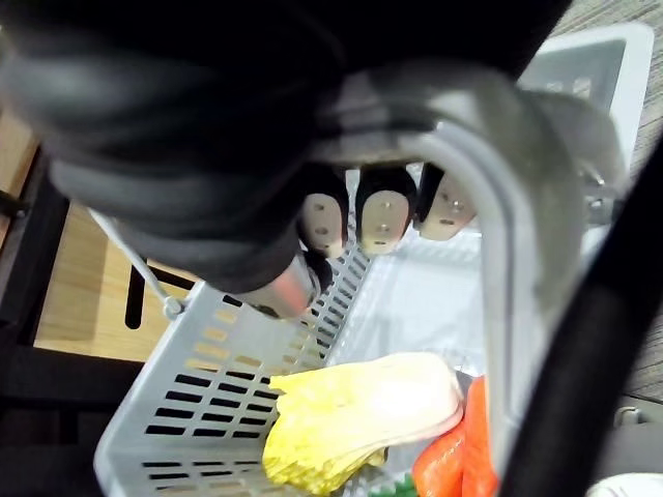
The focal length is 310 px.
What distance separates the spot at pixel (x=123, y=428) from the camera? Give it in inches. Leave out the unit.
9.4
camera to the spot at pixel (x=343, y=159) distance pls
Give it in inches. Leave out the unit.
2.5
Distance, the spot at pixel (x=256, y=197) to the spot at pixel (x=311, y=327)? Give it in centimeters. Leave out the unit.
30.1
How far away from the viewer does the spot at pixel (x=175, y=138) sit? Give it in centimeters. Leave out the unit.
5.1
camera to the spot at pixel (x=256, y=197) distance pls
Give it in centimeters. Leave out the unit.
6.2
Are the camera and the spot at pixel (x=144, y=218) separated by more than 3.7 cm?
Yes
